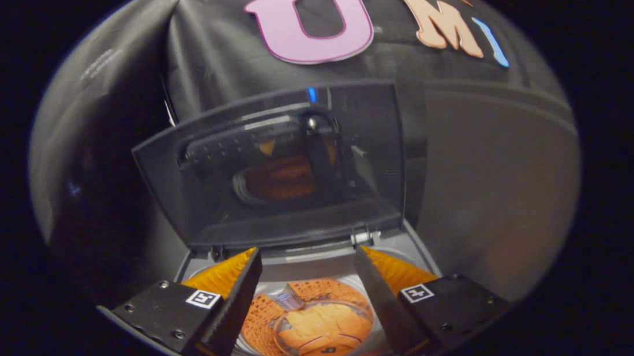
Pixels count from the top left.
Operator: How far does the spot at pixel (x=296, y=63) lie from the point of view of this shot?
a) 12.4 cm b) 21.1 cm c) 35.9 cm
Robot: c)
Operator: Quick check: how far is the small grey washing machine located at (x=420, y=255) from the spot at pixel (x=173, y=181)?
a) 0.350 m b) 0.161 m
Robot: a)
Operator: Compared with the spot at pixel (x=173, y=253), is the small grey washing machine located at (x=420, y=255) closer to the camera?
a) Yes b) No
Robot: a)
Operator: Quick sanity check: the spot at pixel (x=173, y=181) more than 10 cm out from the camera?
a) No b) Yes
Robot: b)
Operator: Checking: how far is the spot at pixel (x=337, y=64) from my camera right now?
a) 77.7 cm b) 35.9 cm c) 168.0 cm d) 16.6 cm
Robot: b)
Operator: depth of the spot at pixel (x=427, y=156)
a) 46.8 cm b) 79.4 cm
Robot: a)
